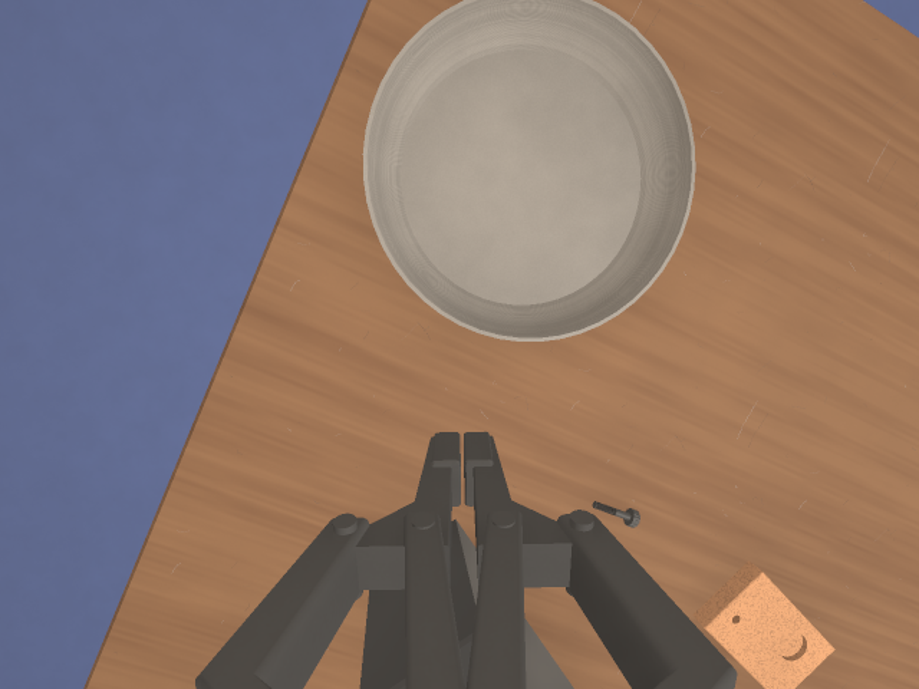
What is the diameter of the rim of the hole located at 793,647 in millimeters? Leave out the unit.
17
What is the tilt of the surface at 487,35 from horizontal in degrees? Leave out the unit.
47
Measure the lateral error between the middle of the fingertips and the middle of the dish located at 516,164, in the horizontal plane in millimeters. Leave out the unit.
103
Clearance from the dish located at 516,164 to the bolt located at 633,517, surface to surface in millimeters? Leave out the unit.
98
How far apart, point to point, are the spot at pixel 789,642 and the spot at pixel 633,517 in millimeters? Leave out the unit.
133
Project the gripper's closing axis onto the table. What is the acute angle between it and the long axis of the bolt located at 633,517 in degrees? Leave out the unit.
24
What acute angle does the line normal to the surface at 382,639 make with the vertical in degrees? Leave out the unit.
90
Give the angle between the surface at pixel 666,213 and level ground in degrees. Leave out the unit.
56
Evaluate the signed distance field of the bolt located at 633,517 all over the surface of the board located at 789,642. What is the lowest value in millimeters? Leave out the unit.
74
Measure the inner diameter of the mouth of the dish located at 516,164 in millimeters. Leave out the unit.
145
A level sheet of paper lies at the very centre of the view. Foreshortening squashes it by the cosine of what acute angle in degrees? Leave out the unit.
10
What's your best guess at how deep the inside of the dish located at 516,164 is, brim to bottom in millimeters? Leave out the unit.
20
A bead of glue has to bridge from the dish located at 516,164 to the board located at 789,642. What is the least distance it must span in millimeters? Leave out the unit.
178
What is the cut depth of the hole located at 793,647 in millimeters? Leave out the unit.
3
